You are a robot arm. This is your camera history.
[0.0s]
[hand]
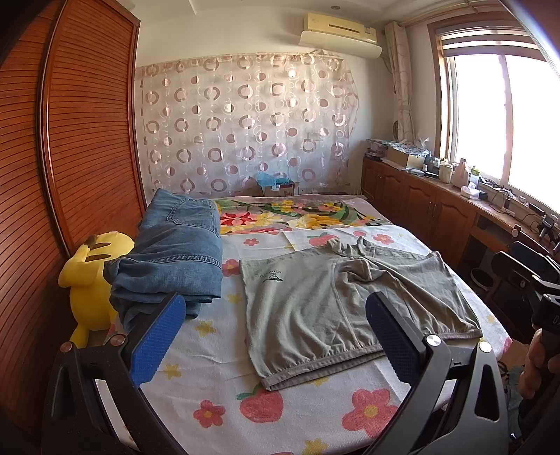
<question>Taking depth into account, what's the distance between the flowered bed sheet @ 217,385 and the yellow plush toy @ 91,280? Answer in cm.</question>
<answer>~46.7cm</answer>
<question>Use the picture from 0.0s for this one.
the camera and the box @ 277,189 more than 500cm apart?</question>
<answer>No</answer>
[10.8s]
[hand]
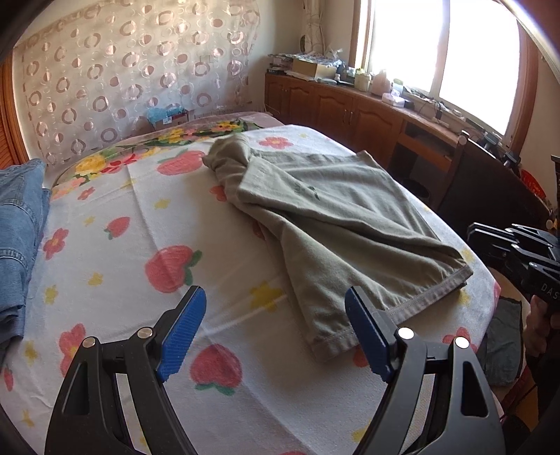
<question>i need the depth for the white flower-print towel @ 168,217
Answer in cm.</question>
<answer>~20.9cm</answer>
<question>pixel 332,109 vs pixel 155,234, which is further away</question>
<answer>Pixel 332,109</answer>
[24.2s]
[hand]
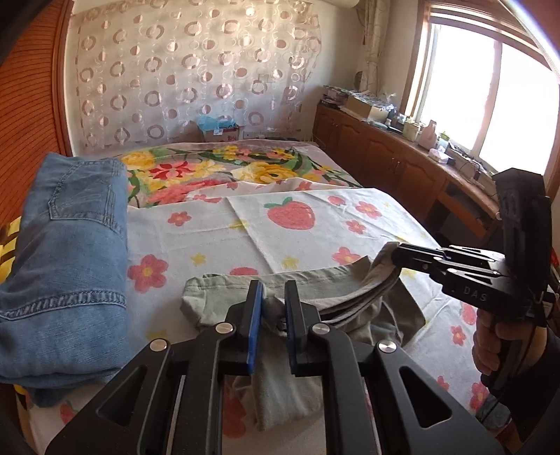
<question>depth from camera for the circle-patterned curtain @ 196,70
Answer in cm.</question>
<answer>~132.2cm</answer>
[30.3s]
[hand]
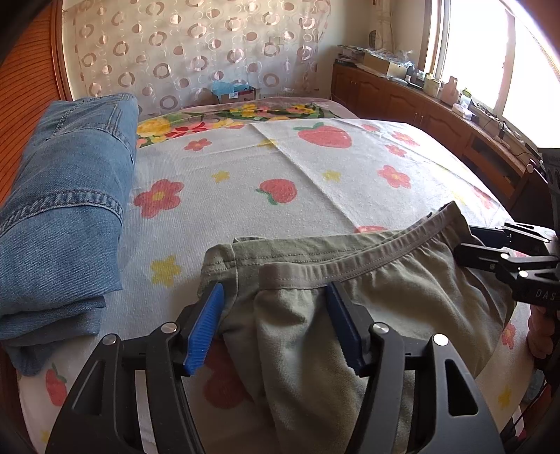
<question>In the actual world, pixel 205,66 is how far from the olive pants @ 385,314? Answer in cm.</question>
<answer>~200.5cm</answer>
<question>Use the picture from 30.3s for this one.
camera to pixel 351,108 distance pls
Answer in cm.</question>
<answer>~165.8cm</answer>
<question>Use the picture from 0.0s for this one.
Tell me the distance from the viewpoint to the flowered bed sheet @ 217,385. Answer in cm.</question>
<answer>~19.9cm</answer>
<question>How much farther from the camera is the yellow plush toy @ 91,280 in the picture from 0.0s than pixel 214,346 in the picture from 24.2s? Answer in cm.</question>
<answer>34.1cm</answer>
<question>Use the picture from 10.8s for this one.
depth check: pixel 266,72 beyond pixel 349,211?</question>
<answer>Yes</answer>
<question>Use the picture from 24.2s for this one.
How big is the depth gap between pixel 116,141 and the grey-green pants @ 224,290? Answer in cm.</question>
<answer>~120.9cm</answer>
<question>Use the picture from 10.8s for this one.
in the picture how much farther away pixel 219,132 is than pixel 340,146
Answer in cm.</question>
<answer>~68.9cm</answer>
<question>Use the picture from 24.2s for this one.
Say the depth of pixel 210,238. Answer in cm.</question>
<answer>~27.3cm</answer>
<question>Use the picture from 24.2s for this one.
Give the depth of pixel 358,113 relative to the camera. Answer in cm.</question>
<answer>~152.6cm</answer>
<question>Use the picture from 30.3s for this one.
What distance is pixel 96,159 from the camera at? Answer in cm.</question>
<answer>~9.5cm</answer>
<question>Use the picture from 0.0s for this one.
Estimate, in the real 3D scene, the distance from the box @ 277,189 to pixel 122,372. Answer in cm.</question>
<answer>~197.4cm</answer>
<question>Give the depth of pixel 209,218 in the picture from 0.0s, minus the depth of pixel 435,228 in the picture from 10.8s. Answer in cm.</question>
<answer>16.5cm</answer>
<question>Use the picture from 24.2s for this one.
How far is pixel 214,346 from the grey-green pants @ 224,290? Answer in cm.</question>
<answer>~14.0cm</answer>
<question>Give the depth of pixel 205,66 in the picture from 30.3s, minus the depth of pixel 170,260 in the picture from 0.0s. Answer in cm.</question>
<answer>105.4cm</answer>
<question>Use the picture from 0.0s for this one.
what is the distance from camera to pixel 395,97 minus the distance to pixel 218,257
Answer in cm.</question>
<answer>~143.7cm</answer>
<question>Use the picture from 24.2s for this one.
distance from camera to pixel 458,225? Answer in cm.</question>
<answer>~117.7cm</answer>
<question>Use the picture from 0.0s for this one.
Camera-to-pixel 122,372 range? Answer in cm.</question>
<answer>~4.6cm</answer>
